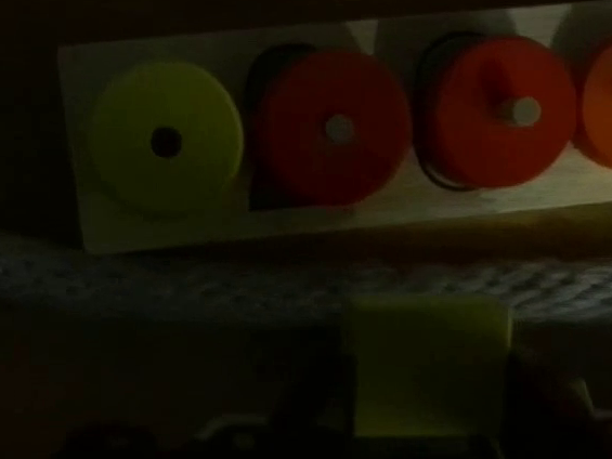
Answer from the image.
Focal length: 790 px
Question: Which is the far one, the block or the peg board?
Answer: The peg board, by depth.

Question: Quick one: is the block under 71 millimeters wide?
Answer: Yep

